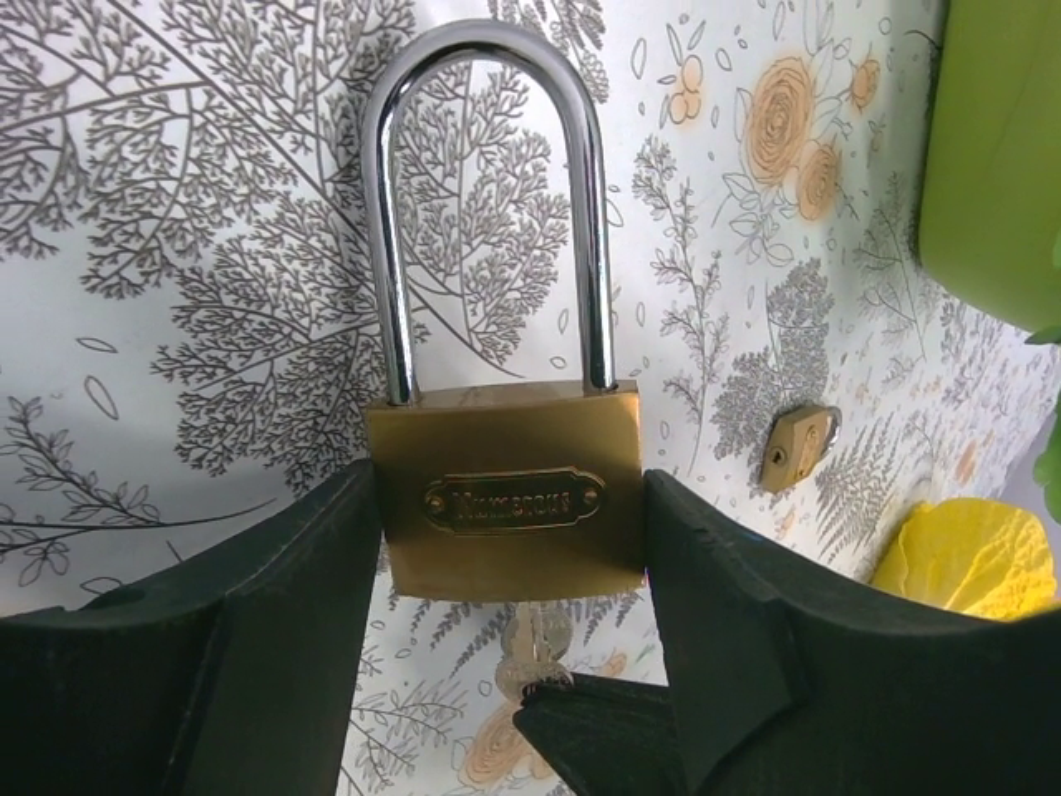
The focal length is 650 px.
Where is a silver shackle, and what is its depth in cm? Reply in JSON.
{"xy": [488, 40], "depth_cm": 11.4}
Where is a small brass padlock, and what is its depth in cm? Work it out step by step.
Position in the image: (804, 431)
Edge pixels: (774, 492), (817, 407)
Size in the image = sqrt((817 - 774)**2 + (492 - 407)**2) = 95 px
Physical size ~ 4.3 cm
Depth = focal length * physical size / size in the image = 650 * 4.3 / 95 = 29.4 cm
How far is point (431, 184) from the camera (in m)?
0.14
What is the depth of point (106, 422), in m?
0.12
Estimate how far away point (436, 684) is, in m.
0.20
